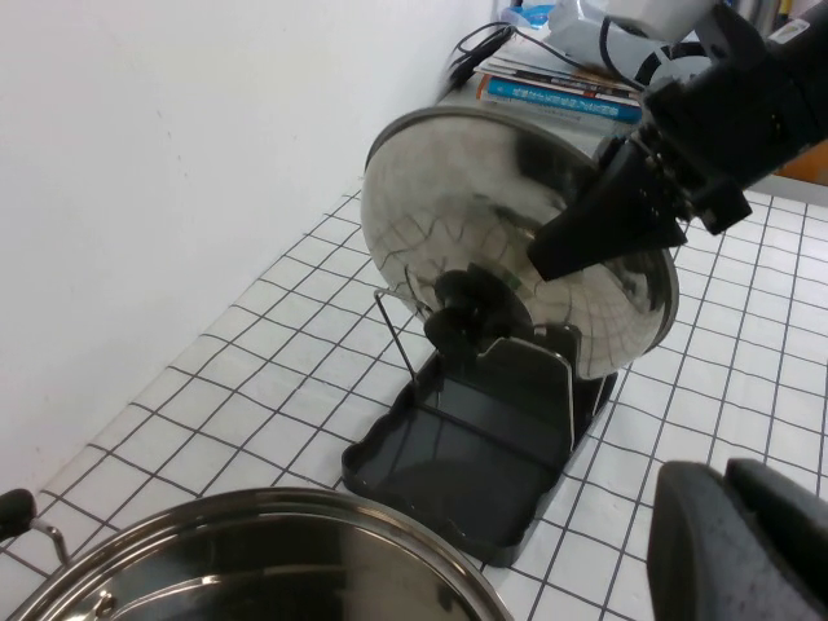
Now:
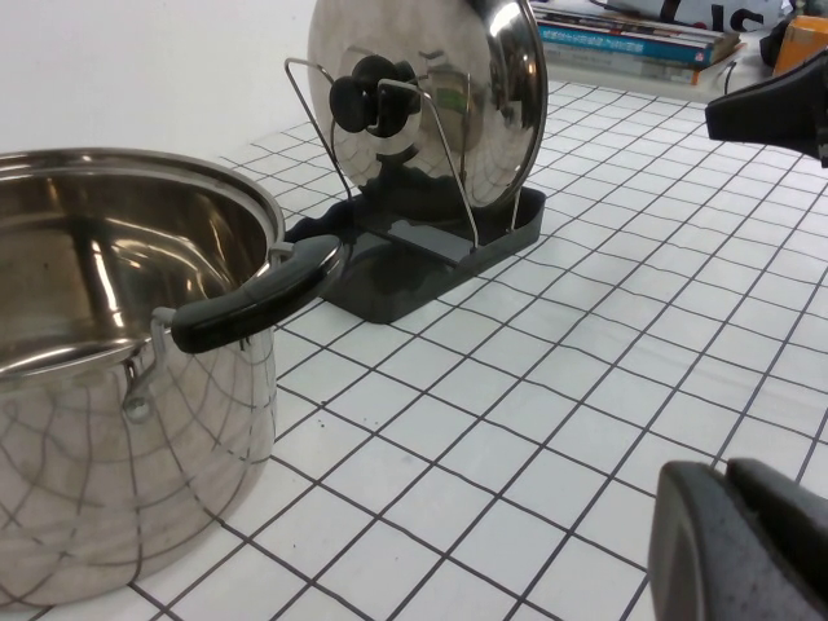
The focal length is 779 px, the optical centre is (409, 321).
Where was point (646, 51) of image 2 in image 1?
[621, 114]
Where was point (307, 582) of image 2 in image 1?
out of view
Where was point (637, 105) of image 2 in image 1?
hidden
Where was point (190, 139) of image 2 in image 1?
[209, 302]
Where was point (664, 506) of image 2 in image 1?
on the gripper
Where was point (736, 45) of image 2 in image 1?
hidden
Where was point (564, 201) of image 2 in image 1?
hidden
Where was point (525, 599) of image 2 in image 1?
out of view
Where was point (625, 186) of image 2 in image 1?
hidden
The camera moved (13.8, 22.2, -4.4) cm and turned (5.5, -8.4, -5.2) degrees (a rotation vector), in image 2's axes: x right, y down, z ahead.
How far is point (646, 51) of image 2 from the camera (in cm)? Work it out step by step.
In image 1: (621, 114)
Lens distortion: small
Corrected for the turn = (621, 114) rotated by (-5.5, 8.4, 5.2) degrees = (759, 209)
Parallax in y = 209 - 51 = 158 px
Pixels from centre = 209 - 321 = -112 px
Depth = (focal length × move down - pixels from centre × move ahead) / parallax = (779 × 22.2 - (-112) × (-4.4)) / 158 = (17293.8 - 492.8) / 158 = 16801 / 158 = 106.3 cm
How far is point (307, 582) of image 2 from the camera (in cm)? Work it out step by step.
In image 1: out of view, so can't triangulate
Depth by eye ≈ 35.0 cm
